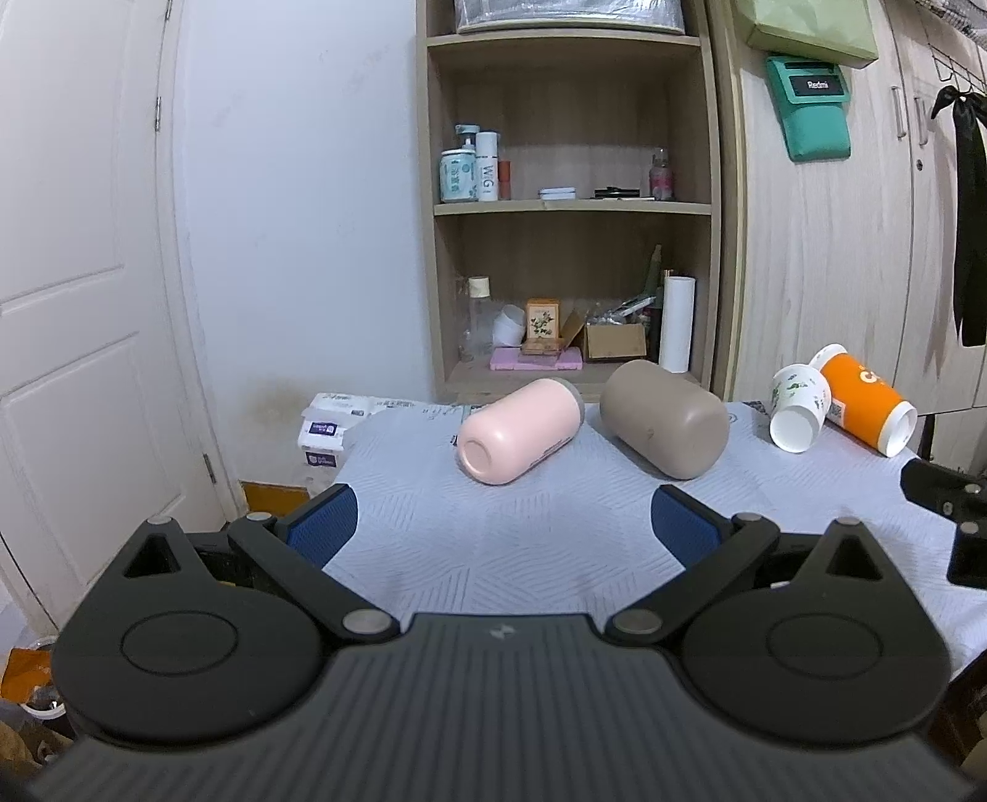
> If I exchange the positions of the taupe cup located at (667, 418) and the pink cup located at (518, 430), which way does the taupe cup located at (667, 418) travel in this photo, left or right?
(A) right (B) left
(B)
> If the taupe cup located at (667, 418) were moved to the other side of the pink cup located at (518, 430), which way would it travel in the picture, right or left?
(A) right (B) left
(B)
